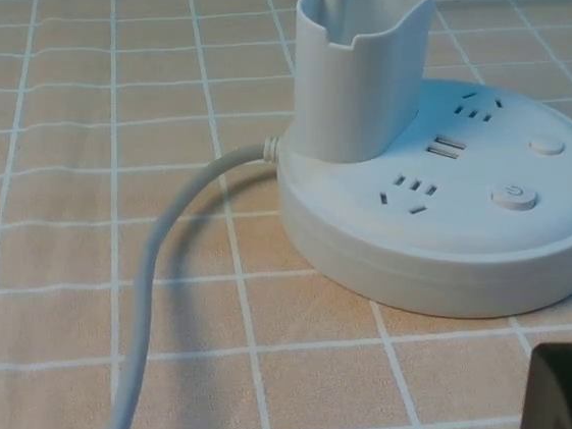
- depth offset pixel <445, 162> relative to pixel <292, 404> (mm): 52
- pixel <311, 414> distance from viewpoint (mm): 290
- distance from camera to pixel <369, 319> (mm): 324
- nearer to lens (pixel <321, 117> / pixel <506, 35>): pixel <321, 117>
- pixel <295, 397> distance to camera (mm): 295
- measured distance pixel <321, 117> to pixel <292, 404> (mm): 107
